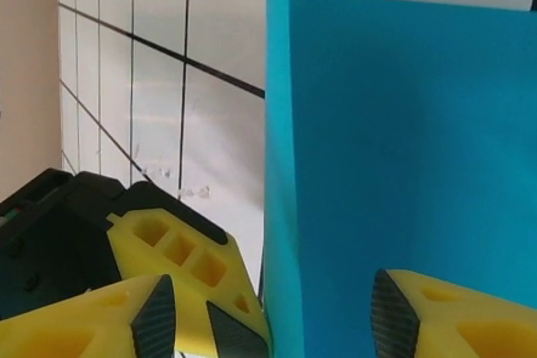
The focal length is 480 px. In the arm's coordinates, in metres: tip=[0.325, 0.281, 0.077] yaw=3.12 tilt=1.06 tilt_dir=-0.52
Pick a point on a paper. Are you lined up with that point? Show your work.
Paper: at (458, 153)
Where the gripper would land, going straight down: (445, 250)
Gap right in the picture ≈ 0.003 m
Gap up in the picture ≈ 0.025 m
Picture right, in the arm's axes = (cos(yaw), sin(yaw)) = (cos(3.12), sin(3.12)) = (-1.000, 0.022)
Picture up, in the arm's axes = (-sin(yaw), cos(yaw)) = (-0.022, -1.000)
Move = gap right × picture right + gap up × picture up = 0.003 × (-1.000, 0.022) + 0.025 × (-0.022, -1.000) = (-0.004, -0.025) m
Goal = tip + move = (0.325, 0.281) + (-0.004, -0.025) = (0.321, 0.256) m
Length of the move = √((-0.004)² + (-0.025)²) = 0.025 m
Lined up (within 0.02 m)? 0.025 ≥ 0.02, so no
